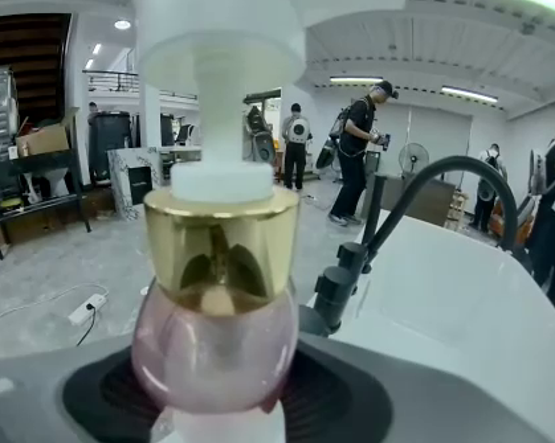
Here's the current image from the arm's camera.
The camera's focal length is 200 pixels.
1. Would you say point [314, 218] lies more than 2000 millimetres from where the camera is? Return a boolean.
true
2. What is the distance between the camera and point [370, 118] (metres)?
about 2.111 metres
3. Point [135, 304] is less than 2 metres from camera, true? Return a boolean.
true
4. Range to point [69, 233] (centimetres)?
about 140.9 centimetres
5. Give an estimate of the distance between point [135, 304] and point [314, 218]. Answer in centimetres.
about 215.2 centimetres
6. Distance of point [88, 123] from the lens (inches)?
about 69.2 inches
